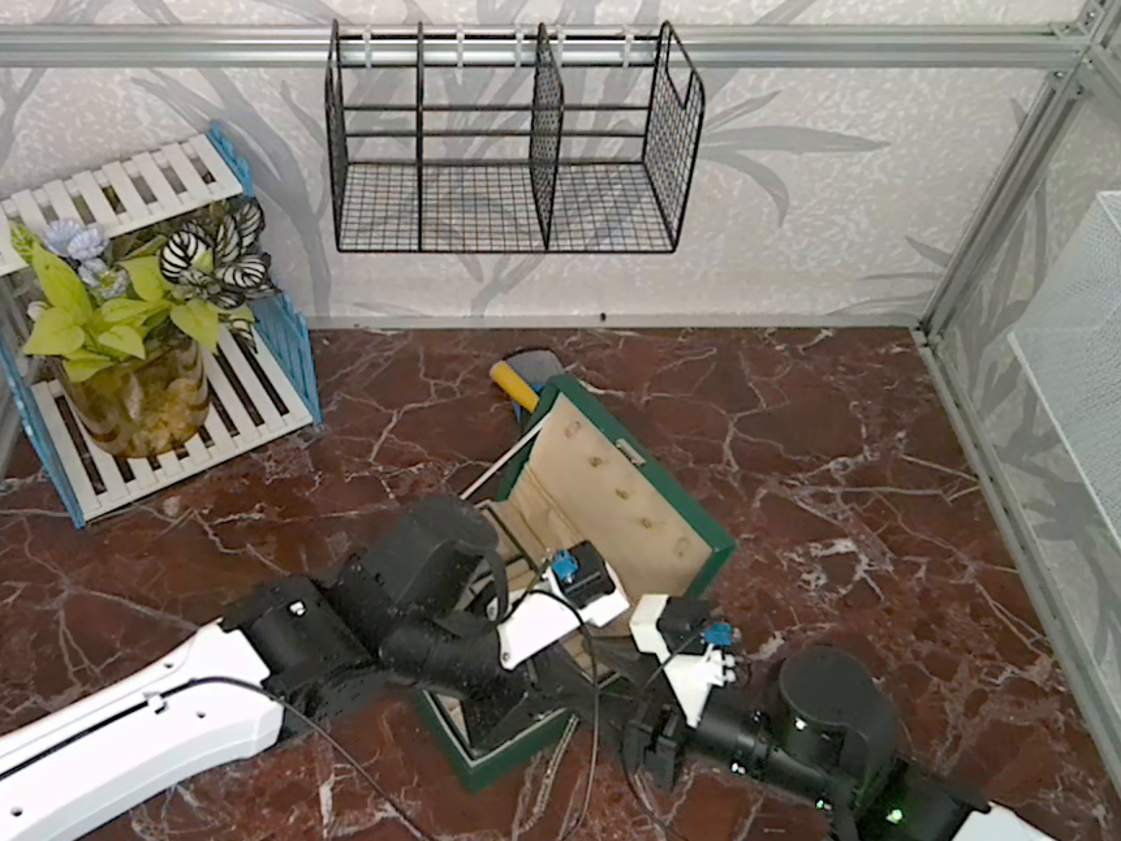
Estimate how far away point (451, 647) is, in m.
0.61
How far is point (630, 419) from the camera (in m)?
1.14
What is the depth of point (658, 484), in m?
0.82
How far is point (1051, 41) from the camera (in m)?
0.95
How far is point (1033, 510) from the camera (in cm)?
109.6
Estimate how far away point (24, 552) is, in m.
1.02
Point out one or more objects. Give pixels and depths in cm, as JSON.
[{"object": "green jewelry box beige lining", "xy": [593, 521], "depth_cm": 90.1}, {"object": "white blue slatted crate", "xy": [136, 323], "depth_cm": 89.3}, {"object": "yellow handled brush", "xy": [521, 375], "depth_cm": 115.4}, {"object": "black wire basket", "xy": [442, 143], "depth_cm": 107.5}, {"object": "potted plant glass vase", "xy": [129, 336], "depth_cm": 86.7}]
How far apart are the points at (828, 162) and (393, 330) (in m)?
0.55
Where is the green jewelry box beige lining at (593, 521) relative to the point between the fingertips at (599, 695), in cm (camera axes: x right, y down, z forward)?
2.8, -10.1, 20.7
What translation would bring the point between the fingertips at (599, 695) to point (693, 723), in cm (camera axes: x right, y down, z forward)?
6.1, 1.1, -2.5
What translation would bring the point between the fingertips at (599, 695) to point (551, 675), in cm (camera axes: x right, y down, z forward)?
-4.3, -3.4, -6.9
